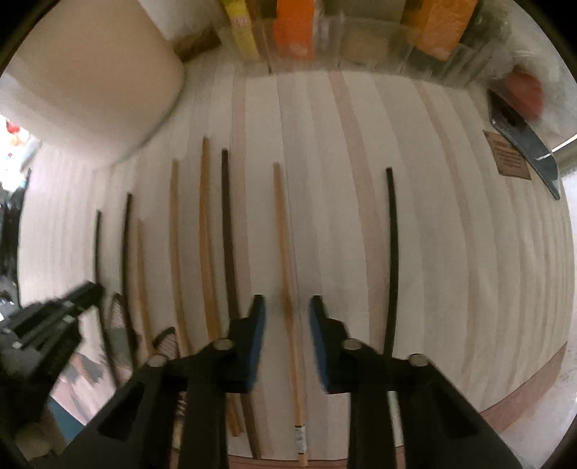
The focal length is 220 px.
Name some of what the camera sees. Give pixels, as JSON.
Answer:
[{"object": "pale chopstick", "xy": [284, 252]}, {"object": "striped wooden tabletop", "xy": [450, 235]}, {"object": "white cylindrical holder", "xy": [90, 83]}]

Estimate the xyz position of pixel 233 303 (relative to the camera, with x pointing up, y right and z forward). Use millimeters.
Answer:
(-43, -36, 134)

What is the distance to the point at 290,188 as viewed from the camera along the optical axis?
0.465 ft

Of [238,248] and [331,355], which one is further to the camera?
[238,248]

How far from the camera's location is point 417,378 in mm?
52

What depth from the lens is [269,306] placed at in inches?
5.20

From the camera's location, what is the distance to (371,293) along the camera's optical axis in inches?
5.09

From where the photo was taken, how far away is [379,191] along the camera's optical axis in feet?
0.448

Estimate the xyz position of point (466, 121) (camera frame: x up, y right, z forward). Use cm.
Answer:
(10.6, 16.2, 13.8)

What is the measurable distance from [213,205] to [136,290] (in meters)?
0.096

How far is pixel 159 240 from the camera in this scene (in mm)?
146

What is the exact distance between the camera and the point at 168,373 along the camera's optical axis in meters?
0.056

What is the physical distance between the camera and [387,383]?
50mm

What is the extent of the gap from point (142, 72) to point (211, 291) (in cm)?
18.0

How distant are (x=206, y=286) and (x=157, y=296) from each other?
0.045m

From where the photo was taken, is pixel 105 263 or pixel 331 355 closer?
pixel 331 355

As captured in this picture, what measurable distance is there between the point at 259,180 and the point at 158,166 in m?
0.091

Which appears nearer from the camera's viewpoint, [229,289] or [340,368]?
[340,368]
